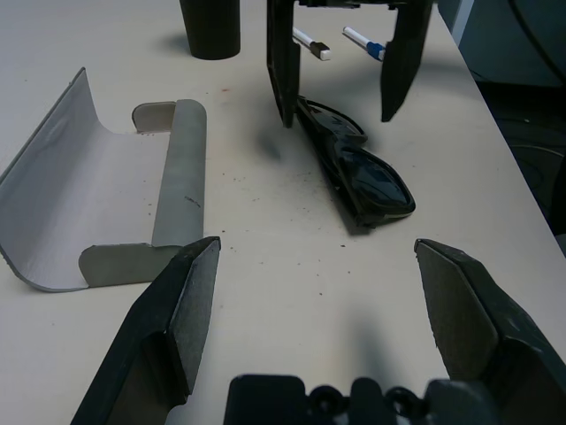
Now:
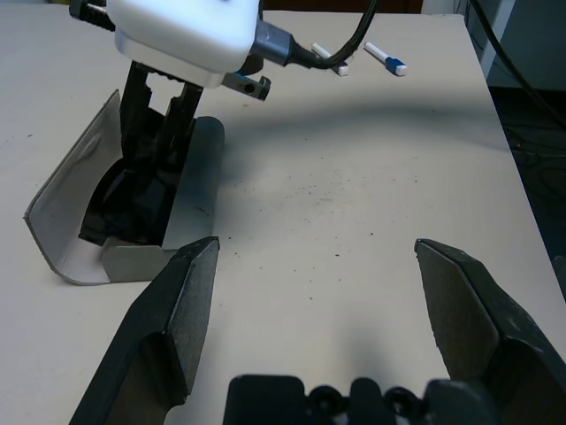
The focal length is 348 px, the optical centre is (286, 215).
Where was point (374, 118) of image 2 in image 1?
[363, 102]
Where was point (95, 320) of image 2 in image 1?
[73, 332]
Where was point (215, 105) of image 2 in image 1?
[192, 89]
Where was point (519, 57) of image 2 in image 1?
[480, 48]
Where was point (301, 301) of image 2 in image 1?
[309, 298]
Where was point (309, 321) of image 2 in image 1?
[320, 320]
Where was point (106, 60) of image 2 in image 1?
[64, 39]
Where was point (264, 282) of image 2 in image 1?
[267, 279]
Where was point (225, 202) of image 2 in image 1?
[213, 192]
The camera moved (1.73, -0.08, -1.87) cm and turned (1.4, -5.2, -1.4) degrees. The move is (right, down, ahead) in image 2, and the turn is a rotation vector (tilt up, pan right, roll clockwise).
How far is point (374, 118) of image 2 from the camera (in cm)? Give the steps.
In image 1: (363, 102)
Lens distortion: small
Corrected for the turn = (363, 102) rotated by (-1.4, 5.2, 1.4) degrees = (399, 111)
Parallax in x = 399 - 374 = 25 px
Pixels from centre = 399 - 286 = 113 px
Depth = (focal length * move right - pixels from centre * move ahead) / parallax = (348 * 1.73 - 113 * (-1.87)) / 25 = (602.04 - (-211.31)) / 25 = 813.35 / 25 = 32.5 cm
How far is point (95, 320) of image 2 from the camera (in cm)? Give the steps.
In image 1: (73, 332)
Lens distortion: small
Corrected for the turn = (73, 332) rotated by (-1.4, 5.2, 1.4) degrees = (110, 331)
Parallax in x = 110 - 95 = 15 px
Pixels from centre = 110 - 286 = -176 px
Depth = (focal length * move right - pixels from centre * move ahead) / parallax = (348 * 1.73 - (-176) * (-1.87)) / 15 = (602.04 - 329.12) / 15 = 272.92 / 15 = 18.2 cm
